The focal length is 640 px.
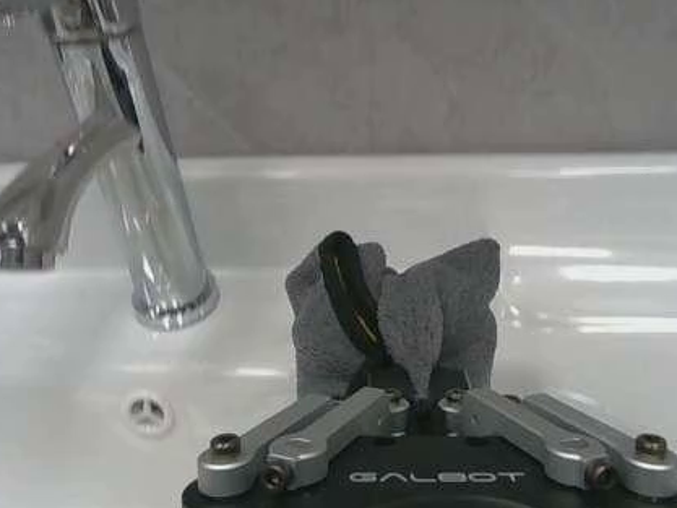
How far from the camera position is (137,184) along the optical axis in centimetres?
32.5

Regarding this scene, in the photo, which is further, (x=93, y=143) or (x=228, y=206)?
(x=228, y=206)

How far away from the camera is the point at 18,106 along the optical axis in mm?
405

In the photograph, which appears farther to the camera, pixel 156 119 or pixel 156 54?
pixel 156 54

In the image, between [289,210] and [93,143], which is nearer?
[93,143]

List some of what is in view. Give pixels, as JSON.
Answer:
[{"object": "towel", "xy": [395, 312]}]

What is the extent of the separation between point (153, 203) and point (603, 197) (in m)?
0.252

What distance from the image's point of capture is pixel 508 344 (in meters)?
0.346

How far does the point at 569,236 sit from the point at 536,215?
2.3 cm

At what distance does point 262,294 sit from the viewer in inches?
15.55

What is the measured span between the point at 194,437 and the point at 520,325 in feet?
0.625

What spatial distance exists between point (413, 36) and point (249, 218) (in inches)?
5.84

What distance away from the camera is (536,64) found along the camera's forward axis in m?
0.352

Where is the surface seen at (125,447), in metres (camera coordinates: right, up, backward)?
(-0.117, -0.107, -0.361)

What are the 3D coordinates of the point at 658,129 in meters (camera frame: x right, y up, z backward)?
(0.192, 0.075, -0.365)

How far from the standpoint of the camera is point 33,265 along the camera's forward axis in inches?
9.24

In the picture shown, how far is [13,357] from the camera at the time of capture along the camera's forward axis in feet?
1.215

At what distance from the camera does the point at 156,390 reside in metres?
0.348
